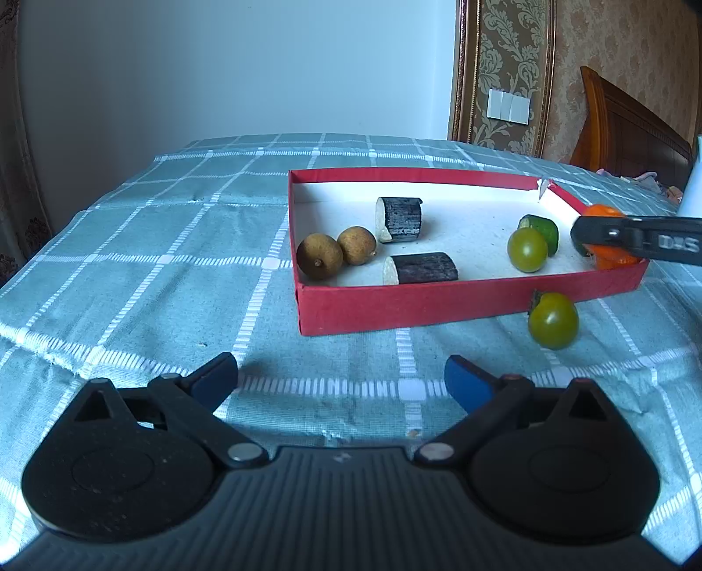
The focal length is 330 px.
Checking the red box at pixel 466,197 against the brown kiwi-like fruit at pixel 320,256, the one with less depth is the brown kiwi-like fruit.
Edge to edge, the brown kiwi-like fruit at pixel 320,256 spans 28 millimetres.
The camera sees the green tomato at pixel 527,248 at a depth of 210 millimetres.
